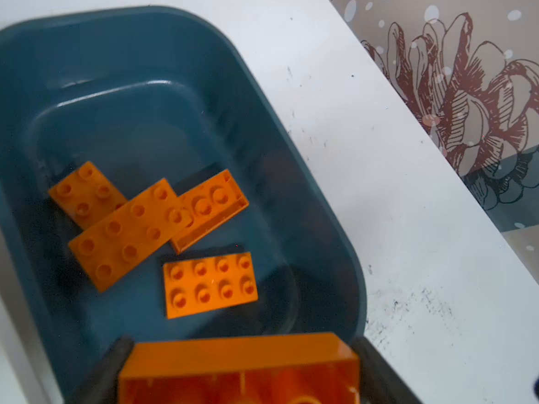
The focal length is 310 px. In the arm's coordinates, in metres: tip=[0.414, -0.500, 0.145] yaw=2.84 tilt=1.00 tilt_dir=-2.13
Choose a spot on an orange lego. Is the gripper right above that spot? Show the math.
Orange lego: at (237, 381)
Where the gripper would land: (240, 348)
Error right in the picture ~ -0.007 m
Error up in the picture ~ -0.006 m
Picture right, in the arm's axes = (cos(yaw), sin(yaw)) = (cos(2.84), sin(2.84)) = (-0.955, 0.297)
Picture up, in the arm's axes = (-sin(yaw), cos(yaw)) = (-0.297, -0.955)
Move = error right * picture right + error up * picture up = -0.007 * (-0.955, 0.297) + (-0.006) * (-0.297, -0.955) = (0.008, 0.004) m
New position = tip + move = (0.414, -0.500) + (0.008, 0.004) = (0.422, -0.496) m
Distance to move = sqrt(0.008**2 + 0.004**2) = 0.009 m
Lined up (within 0.02 m)? 0.009 < 0.02, so yes
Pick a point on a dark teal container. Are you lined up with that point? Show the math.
Dark teal container: at (14, 60)
Where the gripper would land: (240, 348)
Error right in the picture ~ -0.112 m
Error up in the picture ~ 0.137 m
Picture right, in the arm's axes = (cos(yaw), sin(yaw)) = (cos(2.84), sin(2.84)) = (-0.955, 0.297)
Picture up, in the arm's axes = (-sin(yaw), cos(yaw)) = (-0.297, -0.955)
Move = error right * picture right + error up * picture up = -0.112 * (-0.955, 0.297) + 0.137 * (-0.297, -0.955) = (0.066, -0.164) m
New position = tip + move = (0.414, -0.500) + (0.066, -0.164) = (0.480, -0.664) m
Distance to move = sqrt(0.066**2 + (-0.164)**2) = 0.177 m
Lined up (within 0.02 m)? 0.177 >= 0.02, so no
